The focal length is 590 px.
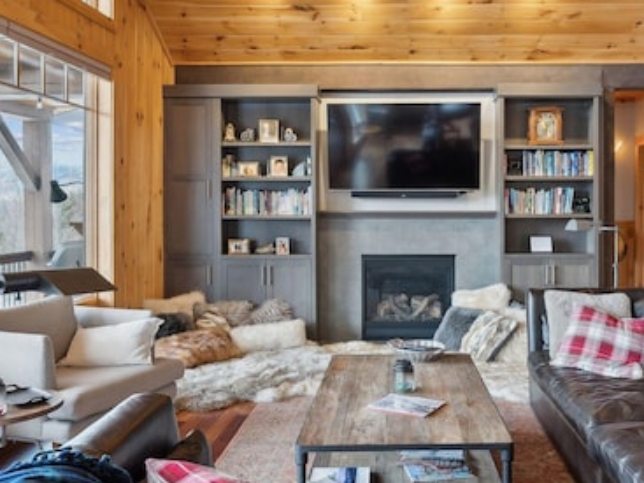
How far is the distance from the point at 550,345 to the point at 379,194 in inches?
100

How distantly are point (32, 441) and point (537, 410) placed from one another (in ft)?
8.67

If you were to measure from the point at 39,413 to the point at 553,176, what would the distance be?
448cm

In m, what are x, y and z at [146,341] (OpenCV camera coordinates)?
(-0.96, 0.56, 3.56)

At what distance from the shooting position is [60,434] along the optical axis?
3005 millimetres

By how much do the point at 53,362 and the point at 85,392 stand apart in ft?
0.74

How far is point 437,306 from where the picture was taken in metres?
5.72

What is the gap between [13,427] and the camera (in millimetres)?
3060

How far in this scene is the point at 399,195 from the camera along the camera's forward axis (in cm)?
563

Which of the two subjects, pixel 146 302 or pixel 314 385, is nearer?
pixel 314 385

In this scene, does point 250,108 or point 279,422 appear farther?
point 250,108

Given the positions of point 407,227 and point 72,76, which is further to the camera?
point 407,227

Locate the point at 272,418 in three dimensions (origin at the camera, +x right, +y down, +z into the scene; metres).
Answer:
(-0.28, 1.07, 3.73)

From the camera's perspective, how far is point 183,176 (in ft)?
19.0

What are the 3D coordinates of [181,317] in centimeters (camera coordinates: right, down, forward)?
(-114, 62, 522)

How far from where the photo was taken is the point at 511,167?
18.2ft

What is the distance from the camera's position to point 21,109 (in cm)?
403

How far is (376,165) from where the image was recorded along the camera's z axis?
5.53 meters

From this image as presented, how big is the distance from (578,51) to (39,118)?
4.55m

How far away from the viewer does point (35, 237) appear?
426cm

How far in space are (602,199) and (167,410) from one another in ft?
15.6

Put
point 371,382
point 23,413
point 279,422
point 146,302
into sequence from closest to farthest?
point 23,413 < point 371,382 < point 279,422 < point 146,302

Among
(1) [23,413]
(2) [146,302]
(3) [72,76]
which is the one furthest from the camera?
(2) [146,302]
